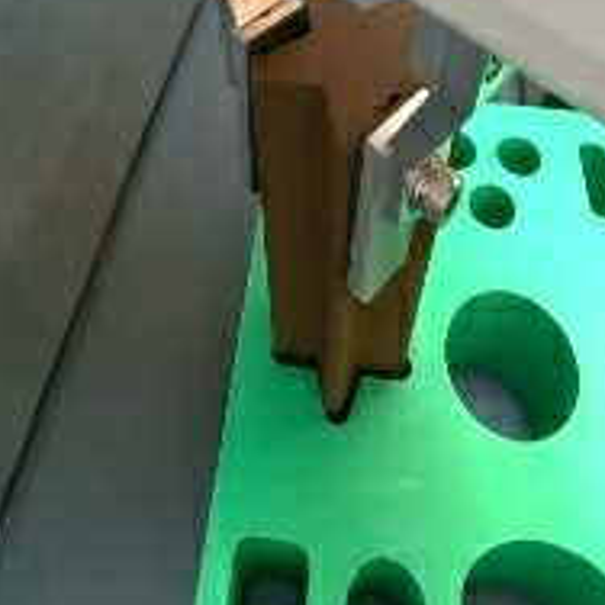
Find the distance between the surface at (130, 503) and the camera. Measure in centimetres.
The camera is 23cm from the surface at (130, 503).
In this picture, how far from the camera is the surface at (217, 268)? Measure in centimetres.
Maybe 29cm.
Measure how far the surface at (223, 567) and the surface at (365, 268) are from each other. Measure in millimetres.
My estimate is 92mm.
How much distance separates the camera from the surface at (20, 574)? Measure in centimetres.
The depth is 21cm.
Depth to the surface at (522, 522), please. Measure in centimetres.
The depth is 17cm.
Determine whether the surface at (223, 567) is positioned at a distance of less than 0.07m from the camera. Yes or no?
No
